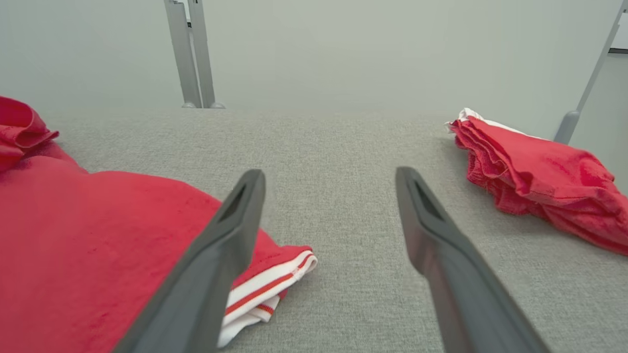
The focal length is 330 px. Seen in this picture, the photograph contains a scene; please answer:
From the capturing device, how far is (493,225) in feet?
0.928

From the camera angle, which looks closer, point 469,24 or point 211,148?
point 211,148

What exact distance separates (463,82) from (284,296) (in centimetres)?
76.5

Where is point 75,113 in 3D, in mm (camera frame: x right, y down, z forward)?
(-328, -87, 441)

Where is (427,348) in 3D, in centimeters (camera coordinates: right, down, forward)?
(6.8, 10.2, 20.1)

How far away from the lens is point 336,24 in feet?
2.325

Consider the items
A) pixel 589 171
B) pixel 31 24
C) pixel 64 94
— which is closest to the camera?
pixel 589 171

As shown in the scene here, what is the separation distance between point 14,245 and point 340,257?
0.215 meters

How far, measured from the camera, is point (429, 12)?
0.699 metres

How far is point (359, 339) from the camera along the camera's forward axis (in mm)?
203

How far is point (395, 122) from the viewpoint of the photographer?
0.445m

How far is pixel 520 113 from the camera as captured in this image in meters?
0.855

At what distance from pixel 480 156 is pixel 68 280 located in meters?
0.324

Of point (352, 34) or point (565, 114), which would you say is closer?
point (352, 34)

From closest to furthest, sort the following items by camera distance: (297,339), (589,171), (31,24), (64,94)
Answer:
(297,339)
(589,171)
(31,24)
(64,94)

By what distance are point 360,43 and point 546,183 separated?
23.15 inches

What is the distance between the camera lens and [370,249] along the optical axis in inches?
10.07

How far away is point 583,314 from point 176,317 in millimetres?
269

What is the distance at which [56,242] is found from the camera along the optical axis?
206 millimetres

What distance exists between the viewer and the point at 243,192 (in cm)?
9.8

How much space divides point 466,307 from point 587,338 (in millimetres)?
218

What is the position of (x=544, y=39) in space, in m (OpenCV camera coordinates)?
(0.549, -0.326, 0.738)

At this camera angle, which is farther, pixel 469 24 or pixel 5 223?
pixel 469 24
